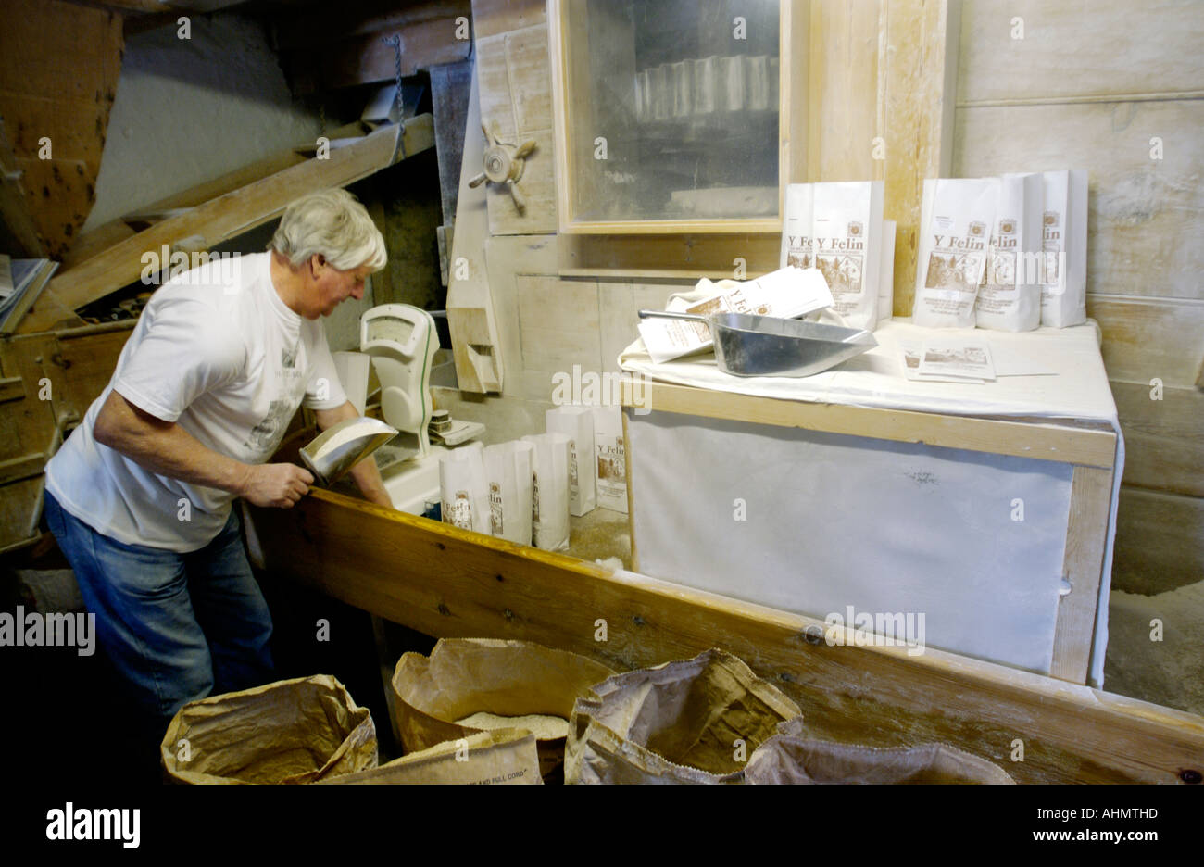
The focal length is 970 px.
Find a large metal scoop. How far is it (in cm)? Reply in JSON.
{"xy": [774, 342], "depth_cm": 152.4}
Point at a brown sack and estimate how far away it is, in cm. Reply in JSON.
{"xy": [862, 761], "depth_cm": 131.3}
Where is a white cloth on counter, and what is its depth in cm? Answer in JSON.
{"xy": [934, 398], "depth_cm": 139.2}
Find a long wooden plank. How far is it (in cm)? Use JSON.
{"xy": [890, 424], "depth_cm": 141.4}
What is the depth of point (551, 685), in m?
1.731
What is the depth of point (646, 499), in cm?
173.0
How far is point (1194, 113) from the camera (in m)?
1.721
